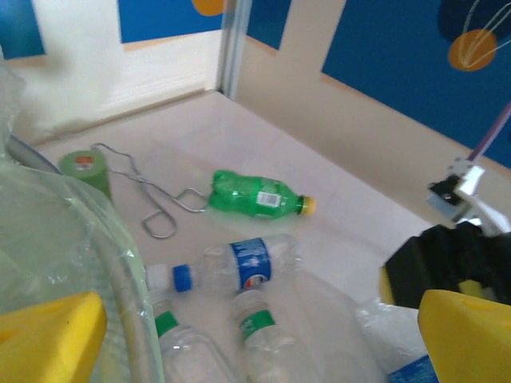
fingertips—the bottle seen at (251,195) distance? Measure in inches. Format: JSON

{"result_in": 14.0}

